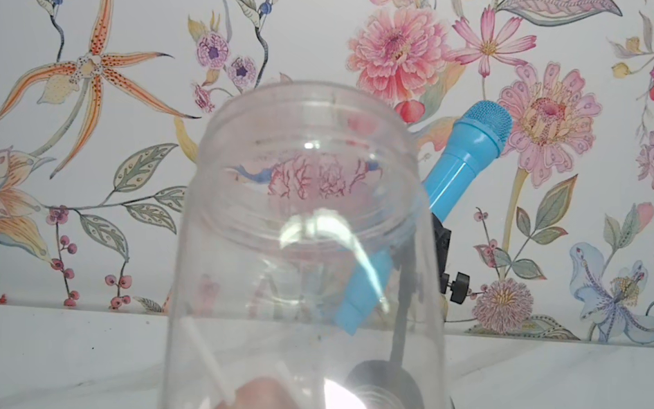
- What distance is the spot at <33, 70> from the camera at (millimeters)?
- approximately 504 millimeters
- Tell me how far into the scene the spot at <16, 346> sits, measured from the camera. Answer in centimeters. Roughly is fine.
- approximately 48 centimeters
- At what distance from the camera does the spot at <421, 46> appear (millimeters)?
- approximately 567 millimeters
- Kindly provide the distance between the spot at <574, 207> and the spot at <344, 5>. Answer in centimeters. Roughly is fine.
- approximately 41 centimeters
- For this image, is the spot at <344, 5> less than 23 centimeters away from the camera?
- no
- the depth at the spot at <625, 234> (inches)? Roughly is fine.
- approximately 27 inches
